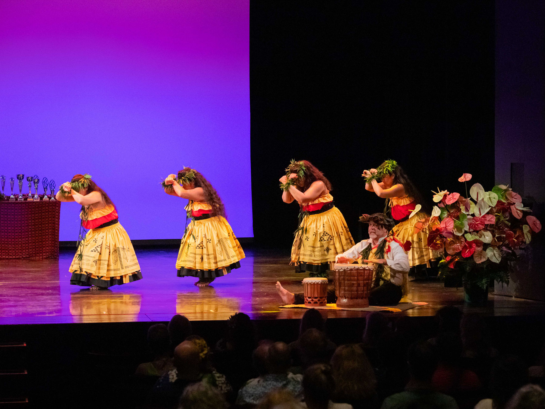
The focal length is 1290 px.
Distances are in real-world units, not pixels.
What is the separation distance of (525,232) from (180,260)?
4.00 m

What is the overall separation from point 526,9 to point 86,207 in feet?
14.9

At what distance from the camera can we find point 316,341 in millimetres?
5646

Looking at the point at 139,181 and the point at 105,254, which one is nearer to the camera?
the point at 105,254

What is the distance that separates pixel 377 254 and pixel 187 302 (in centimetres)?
156

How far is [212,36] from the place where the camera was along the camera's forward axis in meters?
18.1

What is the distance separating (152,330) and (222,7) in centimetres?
1225

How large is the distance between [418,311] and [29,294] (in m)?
3.47

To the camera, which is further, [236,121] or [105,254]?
[236,121]

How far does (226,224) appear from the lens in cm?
1211

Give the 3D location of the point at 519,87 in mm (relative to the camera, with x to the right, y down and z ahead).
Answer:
(1774, -843, 9287)

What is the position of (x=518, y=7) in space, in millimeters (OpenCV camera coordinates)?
(1758, -1404, 9224)

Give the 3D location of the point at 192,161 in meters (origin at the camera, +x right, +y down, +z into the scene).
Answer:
(-1.12, -0.60, 18.05)

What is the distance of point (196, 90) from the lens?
1816cm

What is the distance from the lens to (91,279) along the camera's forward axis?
11.2 metres

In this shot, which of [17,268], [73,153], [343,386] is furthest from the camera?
[73,153]

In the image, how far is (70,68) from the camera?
1778cm

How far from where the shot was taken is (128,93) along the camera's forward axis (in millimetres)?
17939

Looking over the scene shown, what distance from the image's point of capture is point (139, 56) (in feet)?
58.9

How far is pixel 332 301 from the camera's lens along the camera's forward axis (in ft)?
30.7

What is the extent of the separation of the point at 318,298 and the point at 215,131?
30.5ft

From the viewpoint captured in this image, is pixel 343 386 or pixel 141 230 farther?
pixel 141 230

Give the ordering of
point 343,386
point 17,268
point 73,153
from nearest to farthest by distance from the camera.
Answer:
point 343,386 → point 17,268 → point 73,153
